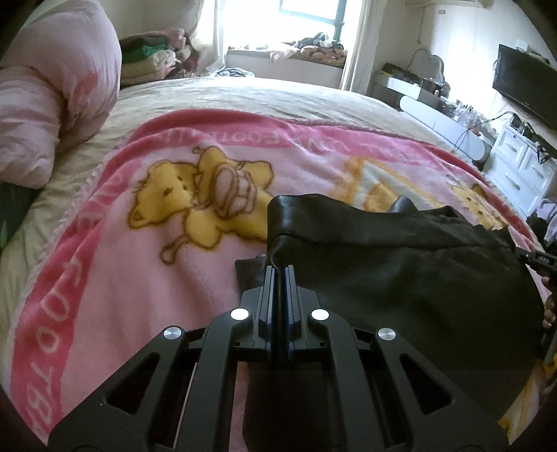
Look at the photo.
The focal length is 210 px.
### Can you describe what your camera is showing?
A black garment lies in front of your gripper on a bed with a pink cartoon-patterned blanket, in a bedroom with a window, pillows and piles of cloth in the background.

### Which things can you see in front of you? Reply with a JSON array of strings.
["bed", "pink blanket", "black garment", "pillow", "window", "curtains", "folded cloths", "wall-mounted screen", "white drawers", "gripper"]

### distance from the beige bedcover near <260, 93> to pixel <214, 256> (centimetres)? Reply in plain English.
roughly 81.8 centimetres

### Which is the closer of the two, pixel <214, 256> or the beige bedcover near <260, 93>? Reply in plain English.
Closer: pixel <214, 256>

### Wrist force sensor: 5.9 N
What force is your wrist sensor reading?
My wrist force sensor reads 5.9 N.

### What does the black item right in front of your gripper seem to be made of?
Soft woven fabric

